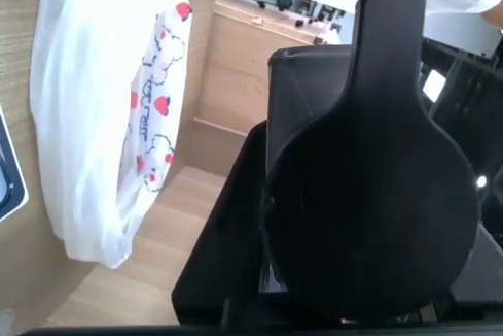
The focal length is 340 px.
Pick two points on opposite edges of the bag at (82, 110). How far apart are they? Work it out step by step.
True span ≈ 17.9 cm
Edge pixels: (30, 103), (178, 125)
Span in pixels = √((178 − 30)² + (125 − 103)²) = 150 px
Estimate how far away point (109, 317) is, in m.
0.522
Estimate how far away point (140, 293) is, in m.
0.572
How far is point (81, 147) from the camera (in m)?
0.357
